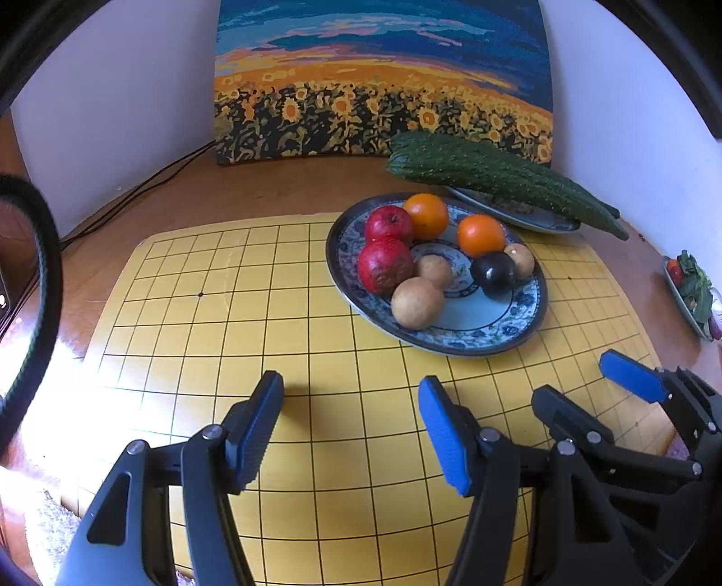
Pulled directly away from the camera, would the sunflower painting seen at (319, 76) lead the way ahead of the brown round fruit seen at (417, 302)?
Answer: Yes
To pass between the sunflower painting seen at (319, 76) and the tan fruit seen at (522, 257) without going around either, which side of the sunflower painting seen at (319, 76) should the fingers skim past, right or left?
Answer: Right
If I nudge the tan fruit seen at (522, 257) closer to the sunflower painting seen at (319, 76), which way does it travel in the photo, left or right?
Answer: Left
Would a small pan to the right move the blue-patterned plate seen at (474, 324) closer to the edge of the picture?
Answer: No
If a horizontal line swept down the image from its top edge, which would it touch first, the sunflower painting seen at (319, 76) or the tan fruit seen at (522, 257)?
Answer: The sunflower painting
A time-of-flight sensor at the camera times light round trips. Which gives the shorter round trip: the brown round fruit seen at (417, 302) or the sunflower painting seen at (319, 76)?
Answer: The brown round fruit
